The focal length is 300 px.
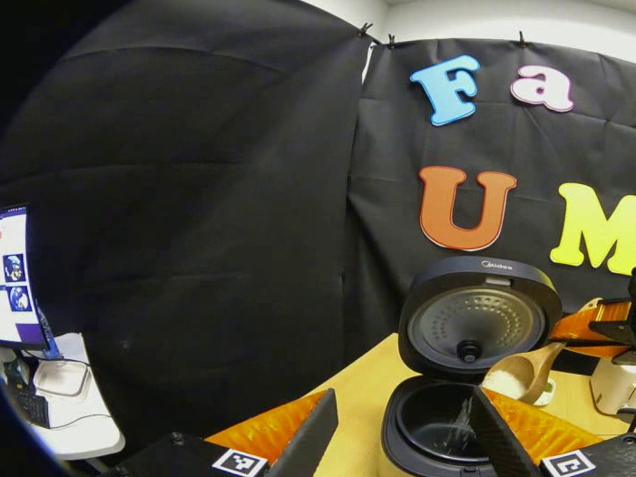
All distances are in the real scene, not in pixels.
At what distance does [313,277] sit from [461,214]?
0.55 metres

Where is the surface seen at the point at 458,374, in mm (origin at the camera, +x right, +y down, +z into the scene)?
(201, 237, 354)

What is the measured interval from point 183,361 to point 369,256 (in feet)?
2.46

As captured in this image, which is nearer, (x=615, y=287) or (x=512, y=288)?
(x=512, y=288)

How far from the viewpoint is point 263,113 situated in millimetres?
791

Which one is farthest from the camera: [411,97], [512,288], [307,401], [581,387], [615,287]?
[411,97]

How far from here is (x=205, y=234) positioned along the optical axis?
0.76 m

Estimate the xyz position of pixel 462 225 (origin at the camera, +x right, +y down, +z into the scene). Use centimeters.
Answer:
(45.4, -5.5, 83.8)

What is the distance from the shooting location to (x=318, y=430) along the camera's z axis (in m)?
0.10

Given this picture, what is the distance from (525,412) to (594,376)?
29.30 inches

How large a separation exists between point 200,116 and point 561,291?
1196mm

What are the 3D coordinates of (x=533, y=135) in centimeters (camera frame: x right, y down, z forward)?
(65.3, -41.6, 69.3)

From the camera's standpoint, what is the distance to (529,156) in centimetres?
70.5

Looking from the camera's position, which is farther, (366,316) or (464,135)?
(366,316)

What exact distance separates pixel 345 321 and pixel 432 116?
0.93 meters

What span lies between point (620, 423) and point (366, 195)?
1.08 meters

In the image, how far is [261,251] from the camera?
0.87 metres

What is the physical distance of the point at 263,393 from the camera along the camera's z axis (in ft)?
2.92

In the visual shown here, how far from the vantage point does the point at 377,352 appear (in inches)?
28.76

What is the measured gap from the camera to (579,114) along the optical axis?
1.893 feet

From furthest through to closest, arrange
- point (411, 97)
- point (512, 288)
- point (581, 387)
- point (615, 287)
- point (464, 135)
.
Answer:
point (411, 97) → point (464, 135) → point (615, 287) → point (581, 387) → point (512, 288)

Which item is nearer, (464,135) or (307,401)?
(307,401)

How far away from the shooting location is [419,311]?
1.114ft
